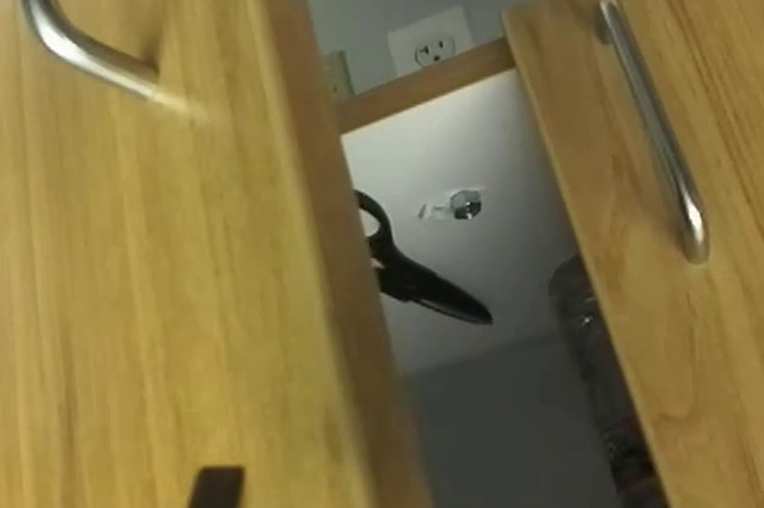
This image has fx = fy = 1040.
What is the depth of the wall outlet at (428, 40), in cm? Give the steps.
Actual size ≈ 6.7 cm
Opposite edges: (392, 56), (468, 25)
Size in the image = √((468 - 392)² + (56 - 25)²) = 82 px
Depth = focal length × actual size / size in the image = 1040 × 6.7 / 82 = 85.0 cm
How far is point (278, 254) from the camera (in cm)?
19.9
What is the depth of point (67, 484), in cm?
24.3
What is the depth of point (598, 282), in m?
0.376
